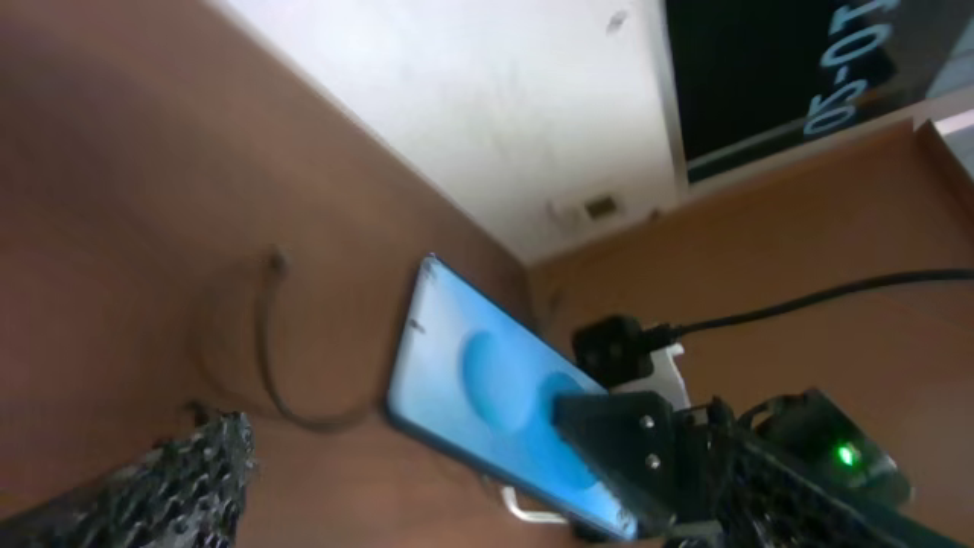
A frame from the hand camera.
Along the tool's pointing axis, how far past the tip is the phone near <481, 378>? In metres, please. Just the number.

0.091

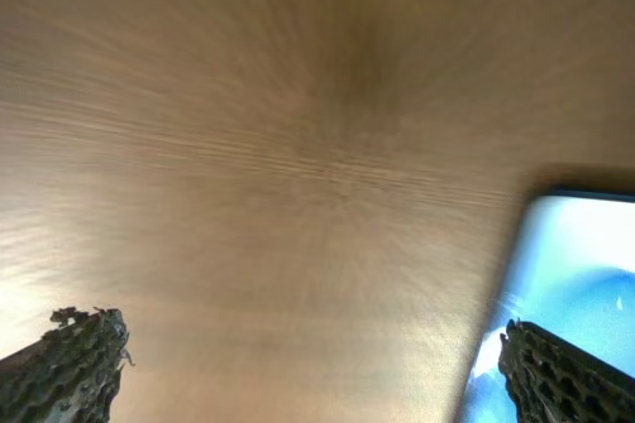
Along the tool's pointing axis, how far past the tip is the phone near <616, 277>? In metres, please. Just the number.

0.049

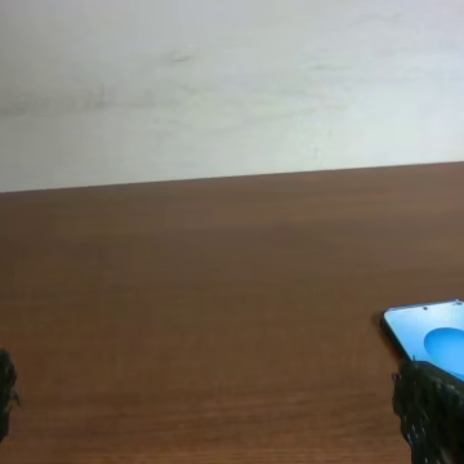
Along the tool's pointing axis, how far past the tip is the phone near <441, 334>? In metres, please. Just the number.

0.179

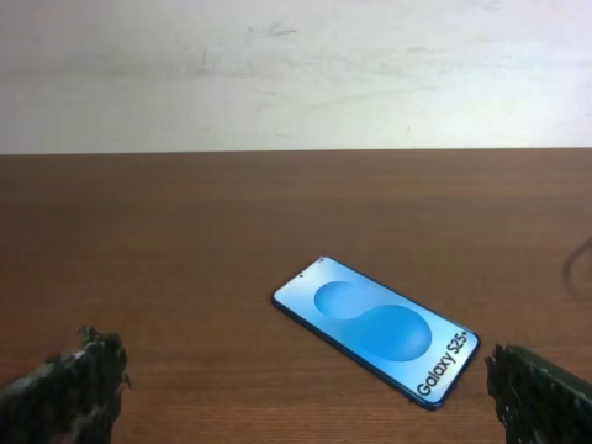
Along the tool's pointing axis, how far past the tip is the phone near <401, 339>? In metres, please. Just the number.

0.163

